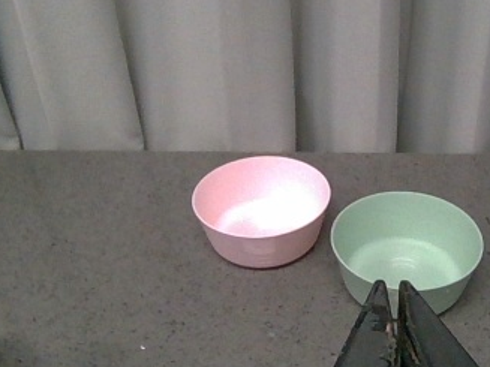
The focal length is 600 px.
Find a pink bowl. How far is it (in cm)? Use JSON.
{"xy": [262, 208], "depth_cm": 56.6}
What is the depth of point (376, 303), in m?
0.095
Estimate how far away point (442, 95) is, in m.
0.664
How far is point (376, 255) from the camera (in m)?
0.507
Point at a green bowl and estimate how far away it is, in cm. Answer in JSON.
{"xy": [408, 244], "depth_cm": 51.8}
